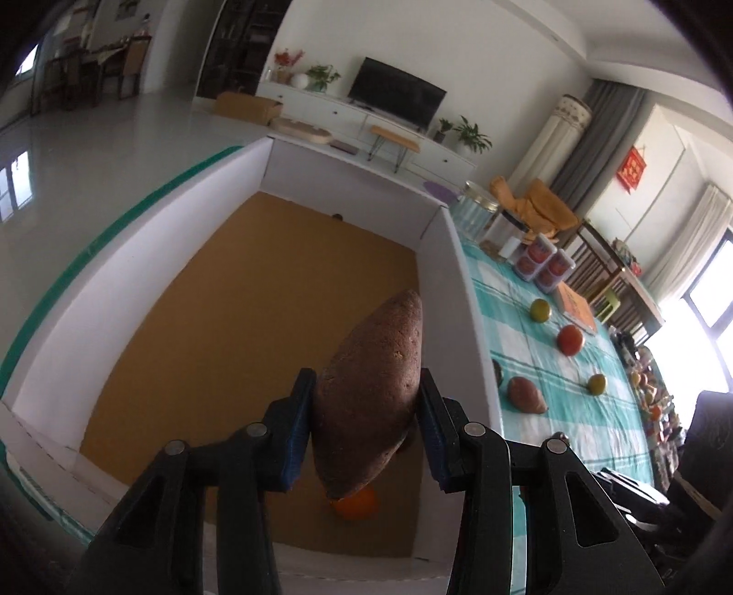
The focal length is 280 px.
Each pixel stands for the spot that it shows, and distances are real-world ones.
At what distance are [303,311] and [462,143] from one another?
284.3cm

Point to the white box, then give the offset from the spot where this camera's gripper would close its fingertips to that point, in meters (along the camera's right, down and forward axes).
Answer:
(451, 293), offset (0.097, -0.045, 0.168)

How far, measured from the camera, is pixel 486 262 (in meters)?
0.593

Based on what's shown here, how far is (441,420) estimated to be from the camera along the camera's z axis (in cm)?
8.1

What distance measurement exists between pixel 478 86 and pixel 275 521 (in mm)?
3195

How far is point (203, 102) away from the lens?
2162 mm

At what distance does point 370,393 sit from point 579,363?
644mm

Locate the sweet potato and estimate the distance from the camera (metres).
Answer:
(371, 394), 0.088 metres

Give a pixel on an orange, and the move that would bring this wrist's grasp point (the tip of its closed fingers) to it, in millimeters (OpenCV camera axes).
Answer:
(356, 506), offset (-4, 110, 33)

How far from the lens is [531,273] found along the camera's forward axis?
0.614 meters

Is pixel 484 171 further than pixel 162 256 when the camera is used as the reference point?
Yes

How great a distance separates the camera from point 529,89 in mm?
1884

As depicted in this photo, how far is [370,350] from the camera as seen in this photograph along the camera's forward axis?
0.097m

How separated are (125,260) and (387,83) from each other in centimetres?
289.0

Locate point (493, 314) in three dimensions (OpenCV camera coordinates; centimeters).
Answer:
(22.9, 2.0, 46.2)

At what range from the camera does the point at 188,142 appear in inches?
62.74

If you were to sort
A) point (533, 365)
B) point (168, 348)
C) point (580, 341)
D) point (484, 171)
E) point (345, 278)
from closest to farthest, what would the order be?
point (168, 348) → point (345, 278) → point (533, 365) → point (580, 341) → point (484, 171)

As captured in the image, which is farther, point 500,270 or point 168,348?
point 500,270

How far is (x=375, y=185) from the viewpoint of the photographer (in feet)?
1.328

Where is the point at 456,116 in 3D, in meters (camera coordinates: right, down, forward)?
(0.938, -1.863, 2.269)
